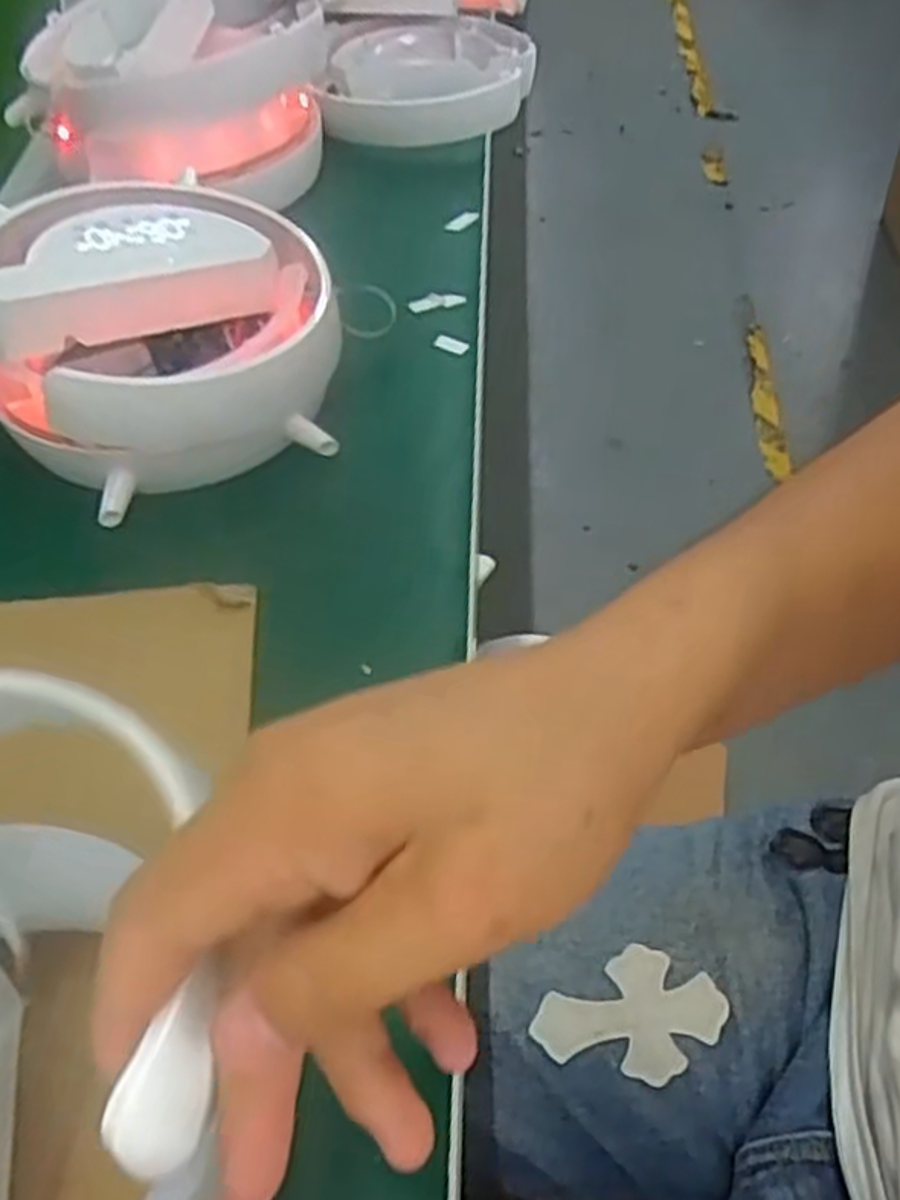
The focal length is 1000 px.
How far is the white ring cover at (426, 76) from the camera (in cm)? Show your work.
Opposite edges: (318, 91), (534, 77)
Actual size ~ 13.9 cm
Apparent size = sqrt((534 - 318)**2 + (91 - 77)**2) = 216 px
Distance from the camera = focal length * actual size / apparent size = 1000 * 13.9 / 216 = 64.4 cm
